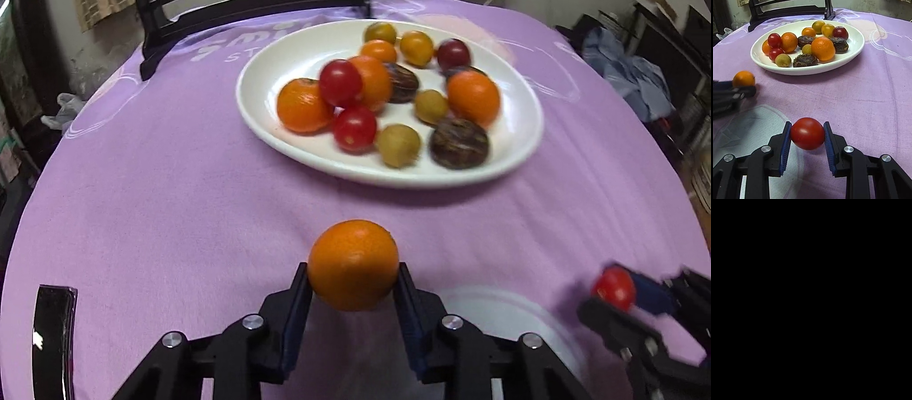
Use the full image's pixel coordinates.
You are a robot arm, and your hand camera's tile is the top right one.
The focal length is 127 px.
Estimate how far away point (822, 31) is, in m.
0.294
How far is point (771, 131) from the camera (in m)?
0.160
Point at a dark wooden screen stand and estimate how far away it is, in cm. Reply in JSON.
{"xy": [787, 8], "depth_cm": 43.6}
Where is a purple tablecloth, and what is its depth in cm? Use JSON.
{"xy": [889, 97], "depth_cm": 16.7}
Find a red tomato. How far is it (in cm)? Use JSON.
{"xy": [807, 133], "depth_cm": 10.2}
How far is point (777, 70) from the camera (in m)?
0.190
